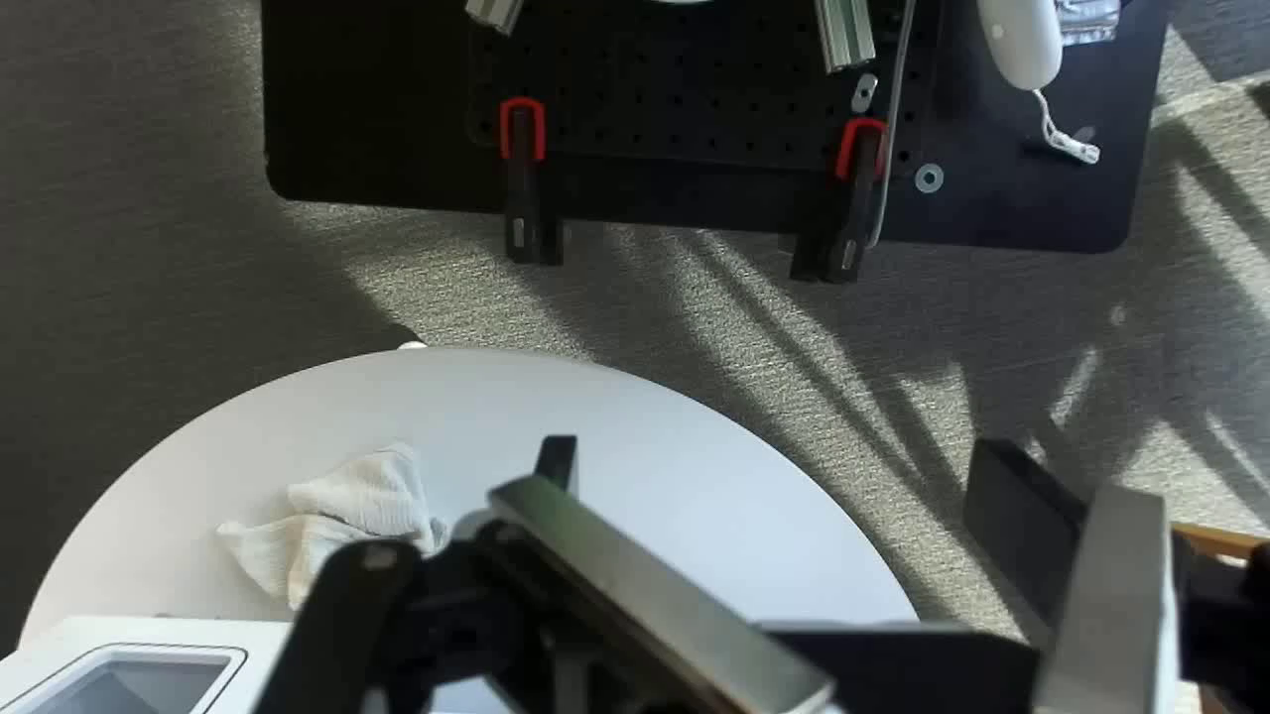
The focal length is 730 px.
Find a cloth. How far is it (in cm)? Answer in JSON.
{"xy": [363, 505], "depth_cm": 65.4}
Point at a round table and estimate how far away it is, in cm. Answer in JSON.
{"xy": [636, 417], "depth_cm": 68.0}
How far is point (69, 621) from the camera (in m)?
0.627
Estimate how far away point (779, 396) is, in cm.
142.2
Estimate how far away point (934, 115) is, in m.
0.475
